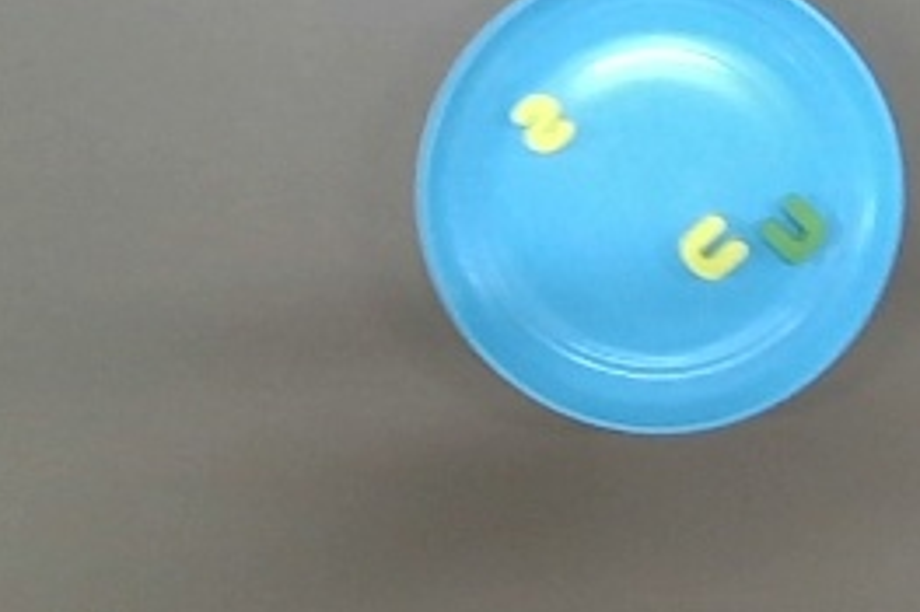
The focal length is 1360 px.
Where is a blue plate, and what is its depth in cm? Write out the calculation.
Position in the image: (652, 96)
Edges: (418, 195), (900, 195)
Size in the image = 900 − 418 = 482 px
Physical size ≈ 19.8 cm
Distance = focal length × physical size / size in the image = 1360 × 19.8 / 482 = 55.9 cm
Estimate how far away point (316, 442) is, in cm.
58.8
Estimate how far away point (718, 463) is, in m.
0.592
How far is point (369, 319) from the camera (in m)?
0.583
